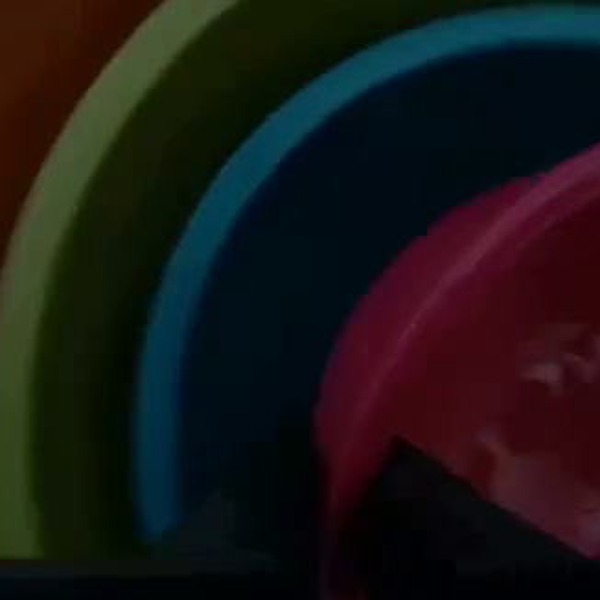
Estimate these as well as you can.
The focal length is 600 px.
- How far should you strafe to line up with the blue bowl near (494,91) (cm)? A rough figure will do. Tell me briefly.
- Just about 4 centimetres right.
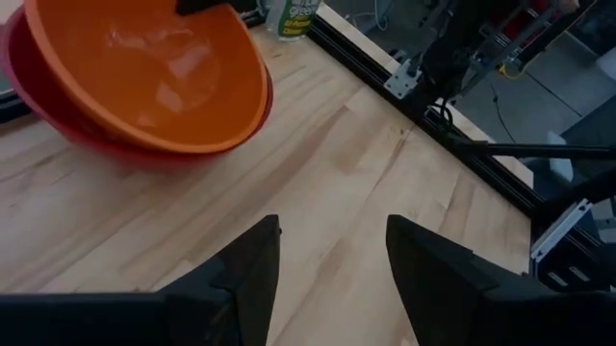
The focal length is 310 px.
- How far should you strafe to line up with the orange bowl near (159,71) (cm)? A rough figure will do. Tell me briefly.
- Just about 21 centimetres left.
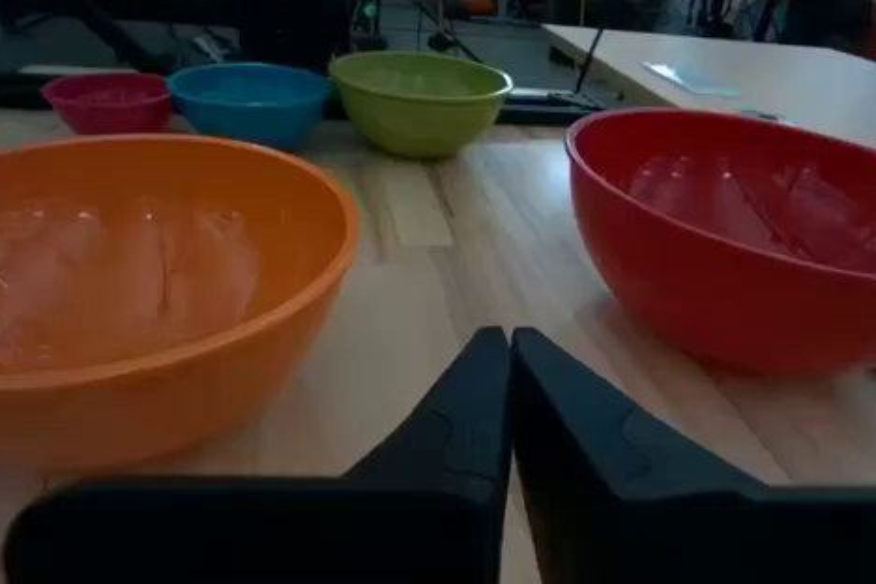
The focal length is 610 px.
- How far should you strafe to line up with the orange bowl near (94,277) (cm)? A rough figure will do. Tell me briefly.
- Just about 20 centimetres left.
